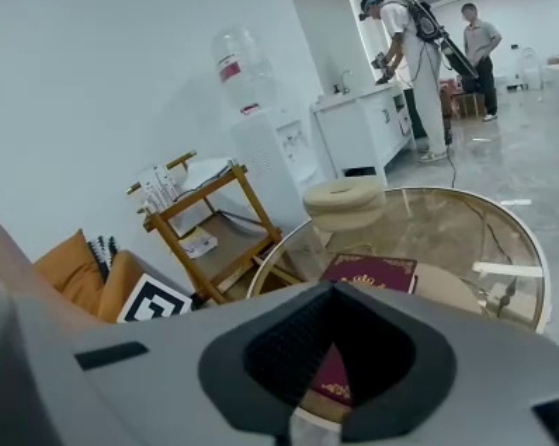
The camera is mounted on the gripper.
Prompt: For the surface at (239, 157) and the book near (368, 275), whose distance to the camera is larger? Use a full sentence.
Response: Checking the surface at (239, 157) against the book near (368, 275), the farther from the camera turns out to be the surface at (239, 157).

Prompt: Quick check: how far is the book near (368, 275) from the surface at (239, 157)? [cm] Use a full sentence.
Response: The book near (368, 275) and the surface at (239, 157) are 125.4 centimeters apart.

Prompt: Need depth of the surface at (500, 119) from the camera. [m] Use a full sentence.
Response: Measured from the camera, the surface at (500, 119) is 1.600 meters away.

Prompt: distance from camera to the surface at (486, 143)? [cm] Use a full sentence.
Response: The surface at (486, 143) has a depth from the camera of 134.8 centimeters.

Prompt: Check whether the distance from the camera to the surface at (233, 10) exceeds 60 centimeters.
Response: yes

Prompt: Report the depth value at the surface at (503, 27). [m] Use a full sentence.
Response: The z-distance from the camera to the surface at (503, 27) is 1.742 meters.

